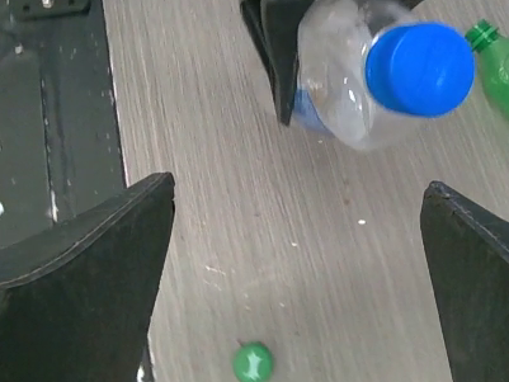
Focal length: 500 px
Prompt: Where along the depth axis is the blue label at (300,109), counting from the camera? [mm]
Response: 301 millimeters

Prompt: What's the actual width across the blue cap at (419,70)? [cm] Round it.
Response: 3 centimeters

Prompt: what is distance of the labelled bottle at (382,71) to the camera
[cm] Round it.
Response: 16 centimeters

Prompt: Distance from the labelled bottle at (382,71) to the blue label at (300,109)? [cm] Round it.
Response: 15 centimeters

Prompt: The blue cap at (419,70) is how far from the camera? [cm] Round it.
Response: 15 centimeters

